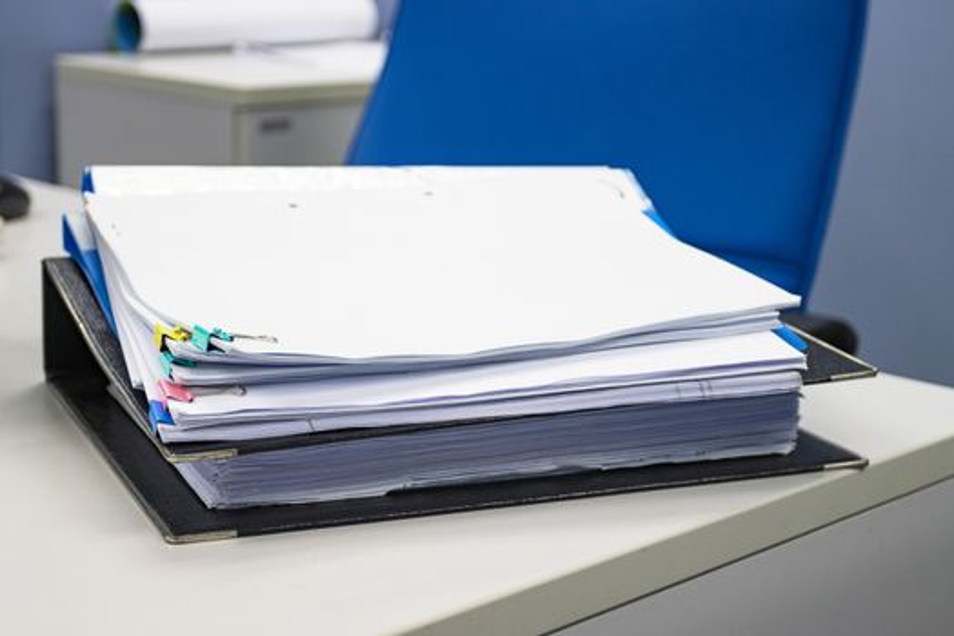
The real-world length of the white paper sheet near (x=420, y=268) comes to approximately 32.6 centimeters.
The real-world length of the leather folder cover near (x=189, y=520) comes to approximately 37.1 centimeters.
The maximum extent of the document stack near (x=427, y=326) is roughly 32.4 centimeters.
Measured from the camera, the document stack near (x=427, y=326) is 101.1 centimeters away.
